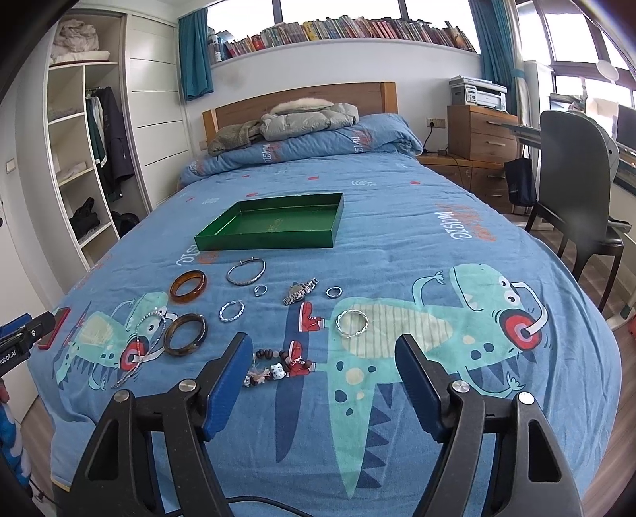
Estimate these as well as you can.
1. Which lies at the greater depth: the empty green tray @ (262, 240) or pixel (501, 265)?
the empty green tray @ (262, 240)
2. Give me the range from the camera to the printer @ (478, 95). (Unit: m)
1.19 m
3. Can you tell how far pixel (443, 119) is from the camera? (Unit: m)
1.59 m
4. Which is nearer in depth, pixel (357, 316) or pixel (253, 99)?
pixel (357, 316)
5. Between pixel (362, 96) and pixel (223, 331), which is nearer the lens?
pixel (223, 331)
